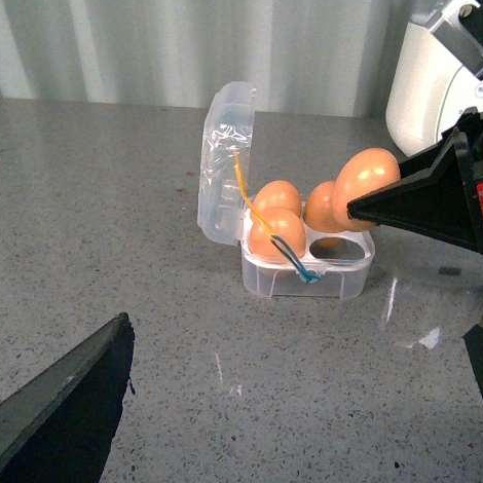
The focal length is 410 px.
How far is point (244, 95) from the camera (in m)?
0.258
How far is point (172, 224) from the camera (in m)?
0.388
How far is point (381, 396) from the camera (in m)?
0.237
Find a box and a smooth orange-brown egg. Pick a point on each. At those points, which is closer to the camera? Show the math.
Box: at (342, 264), depth ≈ 28.9 cm
Smooth orange-brown egg: at (279, 192), depth ≈ 32.3 cm
Comparison: 28.9 < 32.3
Closer to the camera: box
